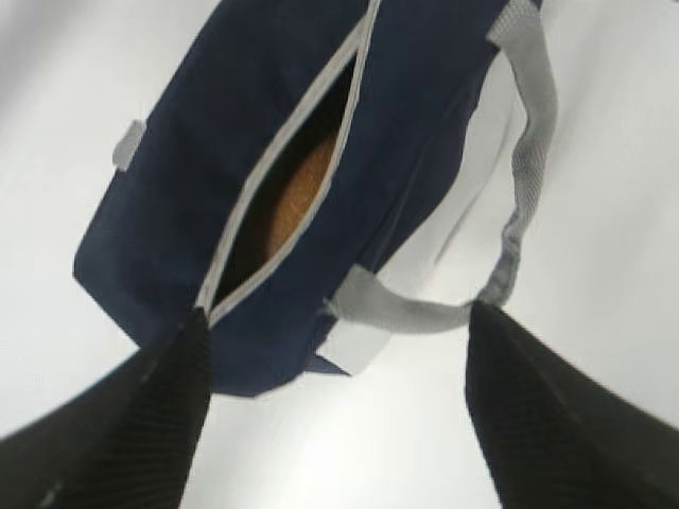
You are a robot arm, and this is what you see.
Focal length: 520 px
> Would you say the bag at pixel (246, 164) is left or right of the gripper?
Left.
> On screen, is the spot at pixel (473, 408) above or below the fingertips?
Below.
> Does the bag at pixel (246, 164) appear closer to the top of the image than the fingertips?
Yes.
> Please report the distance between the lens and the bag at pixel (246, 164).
199mm.
